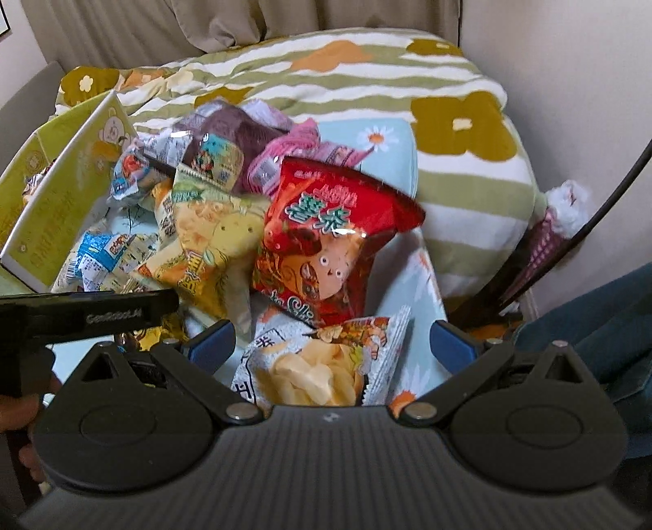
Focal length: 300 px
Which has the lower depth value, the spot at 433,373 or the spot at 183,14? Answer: That would be the spot at 433,373.
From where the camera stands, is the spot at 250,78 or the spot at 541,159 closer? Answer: the spot at 541,159
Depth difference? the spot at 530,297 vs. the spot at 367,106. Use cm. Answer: About 16.8cm.
